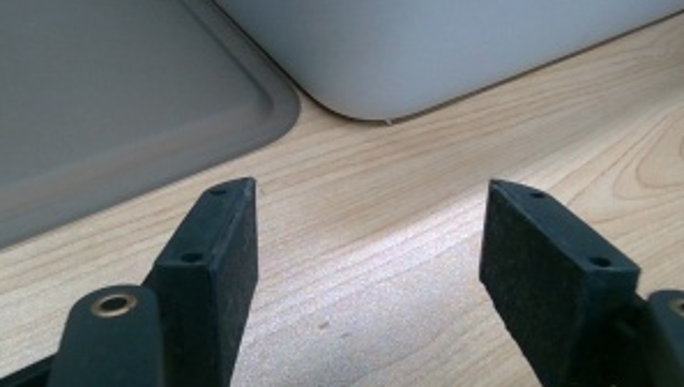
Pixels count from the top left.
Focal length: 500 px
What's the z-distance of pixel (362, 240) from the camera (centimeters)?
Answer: ~15.5 cm
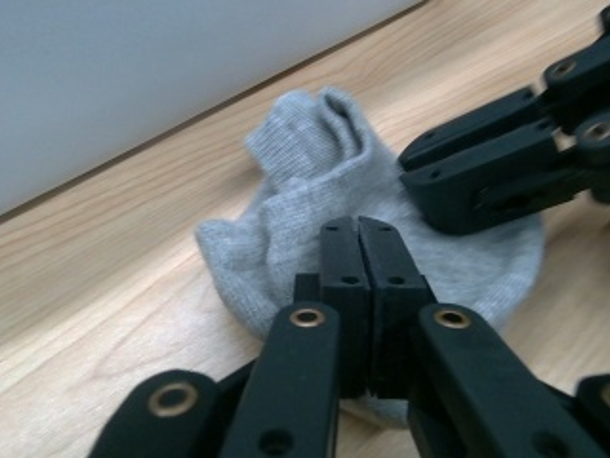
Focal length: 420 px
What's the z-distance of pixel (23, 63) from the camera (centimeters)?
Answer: ~10.8 cm
